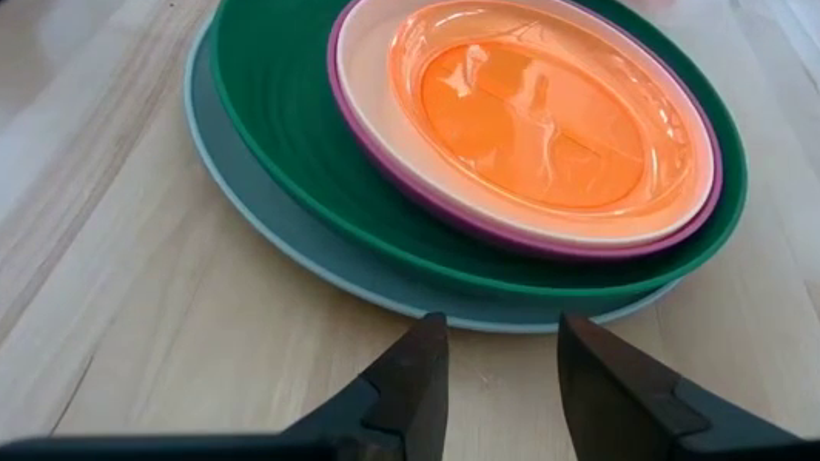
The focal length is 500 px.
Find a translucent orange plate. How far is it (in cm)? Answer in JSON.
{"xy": [535, 119], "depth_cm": 23.8}
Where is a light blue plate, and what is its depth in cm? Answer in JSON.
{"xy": [347, 265], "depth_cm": 17.0}
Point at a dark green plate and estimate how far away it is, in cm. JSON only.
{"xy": [275, 19], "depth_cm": 22.7}
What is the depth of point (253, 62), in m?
0.209
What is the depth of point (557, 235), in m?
0.177
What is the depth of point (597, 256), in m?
0.179
